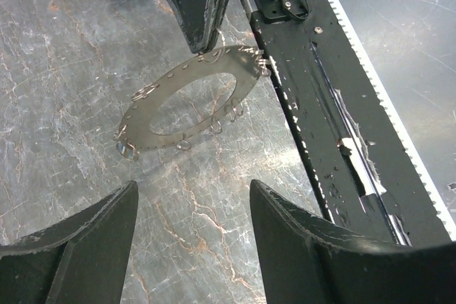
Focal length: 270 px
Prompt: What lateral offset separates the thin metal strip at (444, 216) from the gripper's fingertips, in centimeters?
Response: right by 27.0

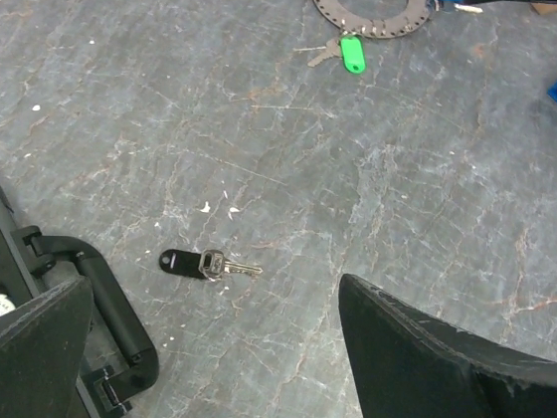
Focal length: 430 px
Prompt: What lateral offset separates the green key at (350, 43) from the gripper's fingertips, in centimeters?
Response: right by 14.7

